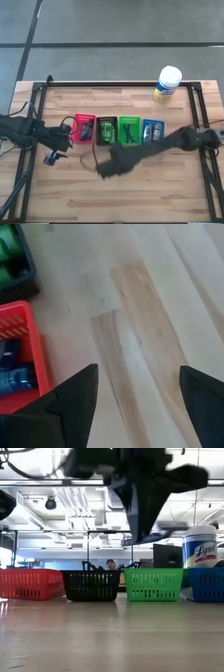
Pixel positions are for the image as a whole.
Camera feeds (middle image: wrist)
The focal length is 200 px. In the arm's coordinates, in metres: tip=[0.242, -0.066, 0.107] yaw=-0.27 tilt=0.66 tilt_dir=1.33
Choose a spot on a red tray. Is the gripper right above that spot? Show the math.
Red tray: pixel (13, 330)
Where the gripper would land: (133, 388)
Offset right in the picture ≈ -0.124 m
Offset up in the picture ≈ 0.056 m
Picture right, in the arm's axes = (cos(yaw), sin(yaw)) = (cos(-0.27), sin(-0.27)) = (0.964, -0.267)
Picture up, in the arm's axes = (-sin(yaw), cos(yaw)) = (0.267, 0.964)
Move = offset right × picture right + offset up × picture up = -0.124 × (0.964, -0.267) + 0.056 × (0.267, 0.964) = (-0.105, 0.087) m
Target = tip + move = (0.242, -0.066) + (-0.105, 0.087) = (0.137, 0.021) m
Length of the move = √((-0.105)² + 0.087²) = 0.136 m
Lined up (within 0.02 m)? 0.136 ≥ 0.02, so no
